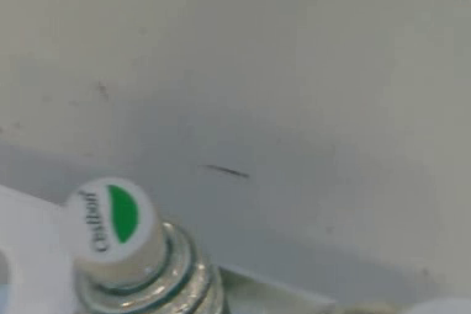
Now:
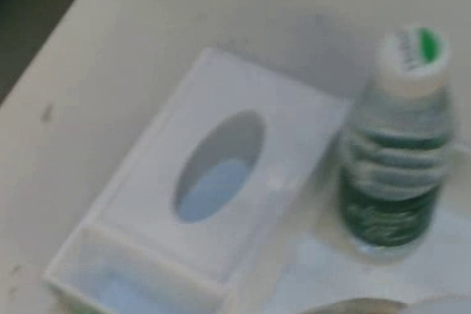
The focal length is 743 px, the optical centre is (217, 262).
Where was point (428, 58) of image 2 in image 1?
[123, 234]
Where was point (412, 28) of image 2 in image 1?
[104, 186]
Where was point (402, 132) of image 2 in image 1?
[130, 309]
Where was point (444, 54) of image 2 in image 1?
[146, 225]
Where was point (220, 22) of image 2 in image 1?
out of view
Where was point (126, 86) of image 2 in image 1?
out of view
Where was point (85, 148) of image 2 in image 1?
out of view
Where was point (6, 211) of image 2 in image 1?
out of view
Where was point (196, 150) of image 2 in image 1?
out of view
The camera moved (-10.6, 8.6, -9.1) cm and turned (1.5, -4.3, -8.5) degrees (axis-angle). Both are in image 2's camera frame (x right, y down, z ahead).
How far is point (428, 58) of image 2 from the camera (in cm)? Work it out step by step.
Match in image 1: (123, 234)
Lens distortion: small
With the camera's turn undone = (123, 234) rotated by (-1.5, 4.3, 8.5) degrees = (183, 244)
Parallax in x = 183 - 428 = -245 px
Pixels from centre = 183 - 217 = -34 px
Depth = (focal length · move right - pixels from centre · move ahead) / parallax = (743 · (-10.6) - (-34) · (-9.1)) / (-245) = (-7875.8 - 309.4) / (-245) = -8185.2 / (-245) = 33.4 cm
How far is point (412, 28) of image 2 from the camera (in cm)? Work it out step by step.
Match in image 1: (104, 186)
Lens distortion: small
With the camera's turn undone = (104, 186) rotated by (-1.5, 4.3, 8.5) degrees = (171, 194)
Parallax in x = 171 - 412 = -241 px
Pixels from centre = 171 - 217 = -46 px
Depth = (focal length · move right - pixels from centre · move ahead) / parallax = (743 · (-10.6) - (-46) · (-9.1)) / (-241) = (-7875.8 - 418.6) / (-241) = -8294.4 / (-241) = 34.4 cm
